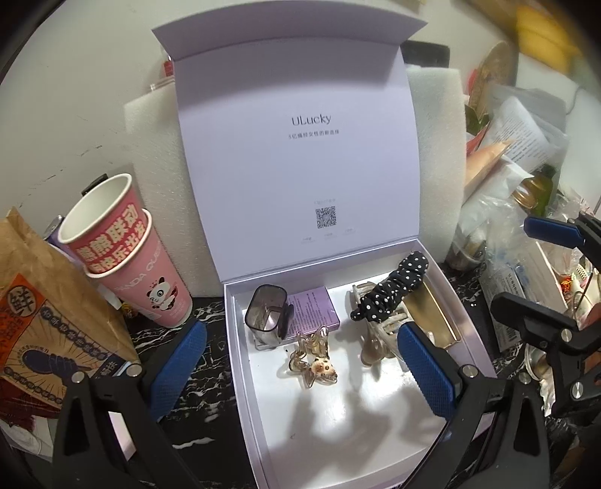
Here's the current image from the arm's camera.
[INFO] pixel (459, 387) depth: 5.6 cm
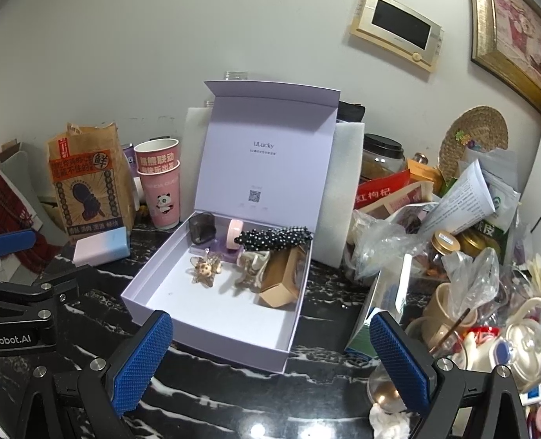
[INFO] pixel (138, 410) depth: 18.1 cm
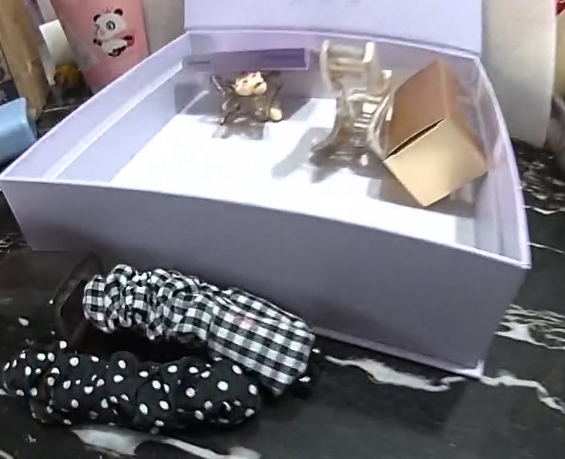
[INFO] pixel (518, 253) depth: 14.6 cm
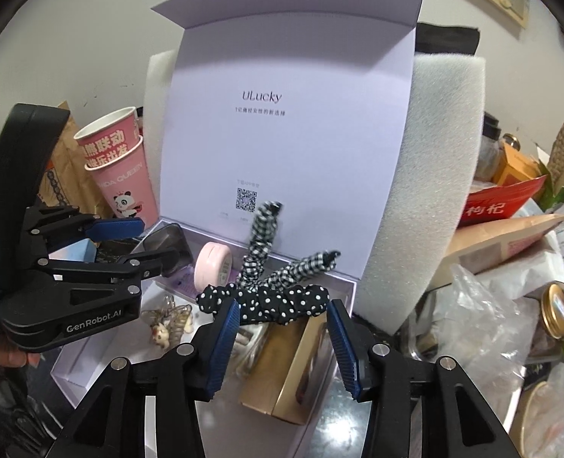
[INFO] pixel (317, 351) depth: 15.8 cm
